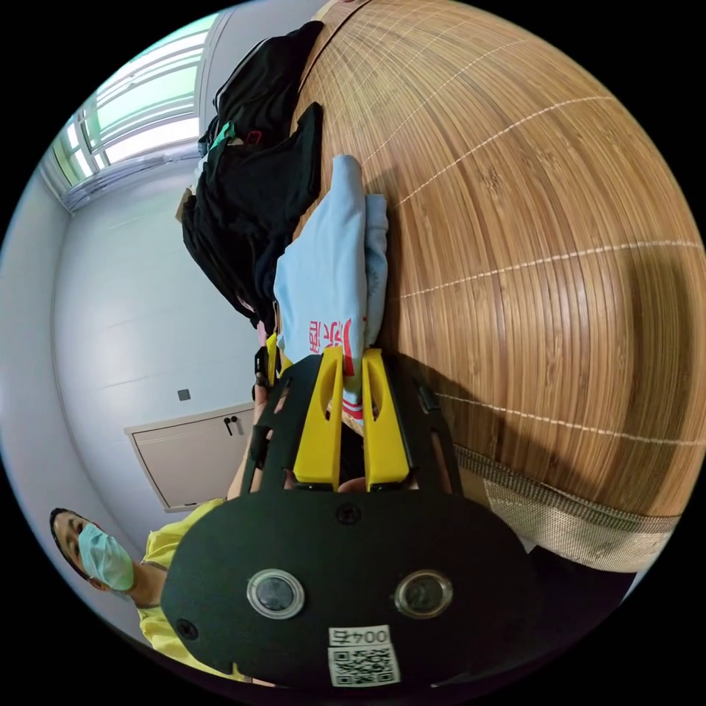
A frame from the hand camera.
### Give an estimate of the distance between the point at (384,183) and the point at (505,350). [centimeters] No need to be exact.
20 cm

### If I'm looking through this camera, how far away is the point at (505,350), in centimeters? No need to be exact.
11 cm

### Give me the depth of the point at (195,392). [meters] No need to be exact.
1.97 m

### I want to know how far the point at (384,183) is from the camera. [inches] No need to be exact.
7 in

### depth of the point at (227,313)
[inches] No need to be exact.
82 in

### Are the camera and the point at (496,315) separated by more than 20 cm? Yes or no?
no

